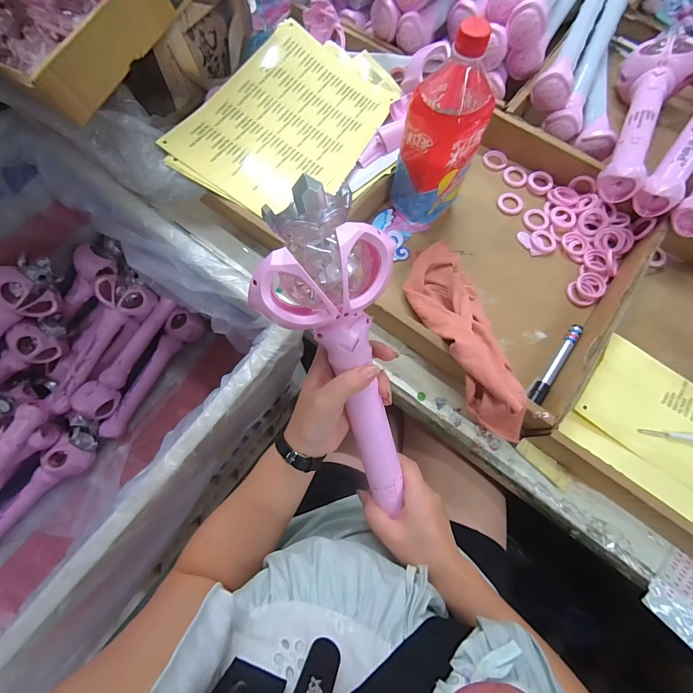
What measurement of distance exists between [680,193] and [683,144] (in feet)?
0.258

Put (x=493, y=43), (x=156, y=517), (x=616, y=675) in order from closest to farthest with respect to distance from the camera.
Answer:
(x=156, y=517) < (x=493, y=43) < (x=616, y=675)

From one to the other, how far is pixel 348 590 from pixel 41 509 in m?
0.817

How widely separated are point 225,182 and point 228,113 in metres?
0.115

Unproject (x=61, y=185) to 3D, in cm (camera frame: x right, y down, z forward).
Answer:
(-45.5, -25.7, 53.5)

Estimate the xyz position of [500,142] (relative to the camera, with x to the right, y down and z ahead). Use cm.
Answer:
(24.3, -32.2, 52.9)

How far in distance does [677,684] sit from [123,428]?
1.197 metres

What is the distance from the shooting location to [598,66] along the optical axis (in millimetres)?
535

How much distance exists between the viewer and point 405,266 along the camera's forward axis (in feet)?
1.555

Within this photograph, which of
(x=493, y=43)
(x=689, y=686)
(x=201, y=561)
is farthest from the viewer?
(x=689, y=686)

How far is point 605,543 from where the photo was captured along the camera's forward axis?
374 mm

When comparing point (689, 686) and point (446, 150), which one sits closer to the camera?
point (446, 150)

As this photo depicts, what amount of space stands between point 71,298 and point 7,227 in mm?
172

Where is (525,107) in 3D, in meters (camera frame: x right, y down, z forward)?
(0.288, -0.383, 0.538)

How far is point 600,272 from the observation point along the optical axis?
46.3 cm

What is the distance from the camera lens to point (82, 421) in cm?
73.5

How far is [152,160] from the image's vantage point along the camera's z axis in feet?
1.434

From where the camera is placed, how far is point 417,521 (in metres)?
0.326

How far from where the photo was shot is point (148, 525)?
15.99 inches

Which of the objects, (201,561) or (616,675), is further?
(616,675)

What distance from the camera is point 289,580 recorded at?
0.841 ft

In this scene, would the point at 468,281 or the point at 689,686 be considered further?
the point at 689,686

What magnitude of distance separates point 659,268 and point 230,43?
71.1cm
